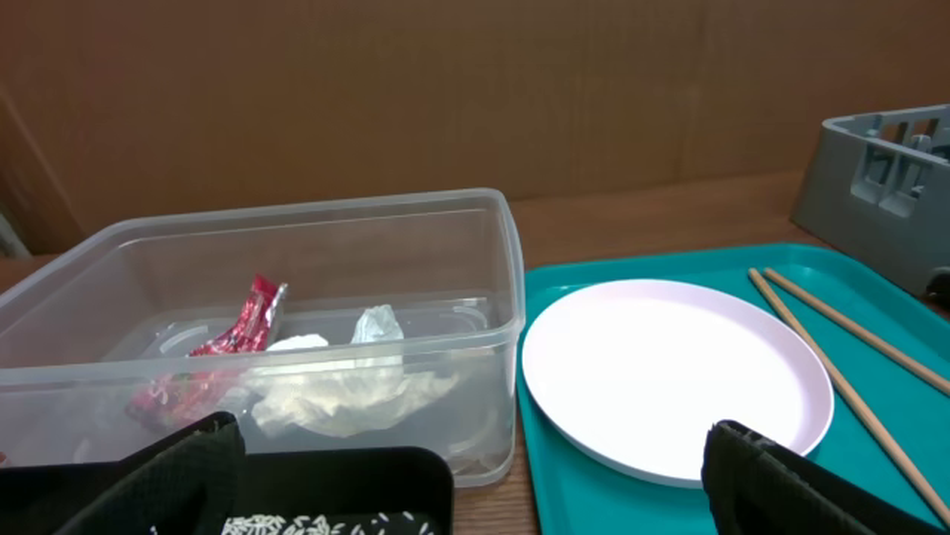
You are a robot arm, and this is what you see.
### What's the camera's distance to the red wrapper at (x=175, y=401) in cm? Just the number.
23.6

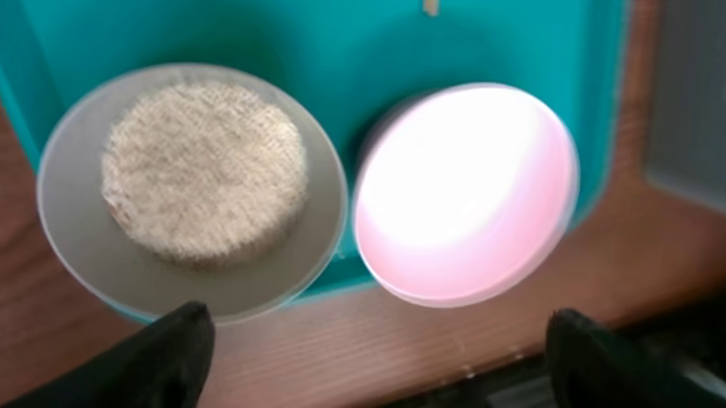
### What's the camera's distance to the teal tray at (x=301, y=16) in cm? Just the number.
20.2

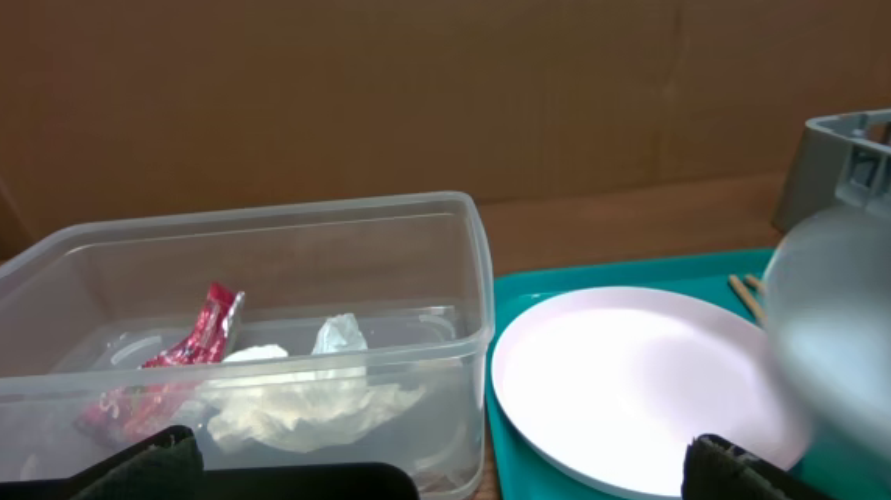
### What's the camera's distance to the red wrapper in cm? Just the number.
23.7

